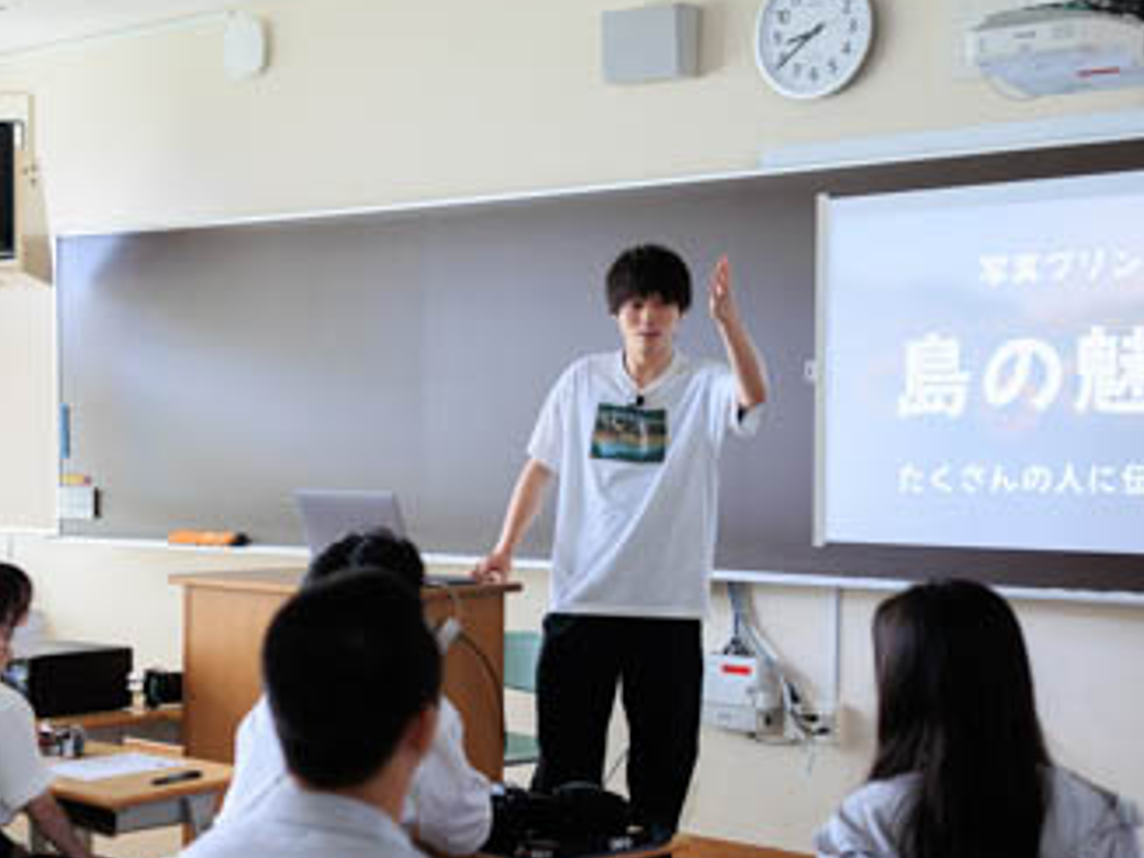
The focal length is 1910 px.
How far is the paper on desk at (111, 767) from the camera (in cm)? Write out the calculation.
Edges: (49, 770), (190, 766)
Physical size ≈ 32.4 cm
Size in pixels = sqrt((190 - 49)^2 + (770 - 766)^2) = 141 px
Distance from the camera = focal length * physical size / size in pixels = 1910 * 32.4 / 141 = 438.9 cm
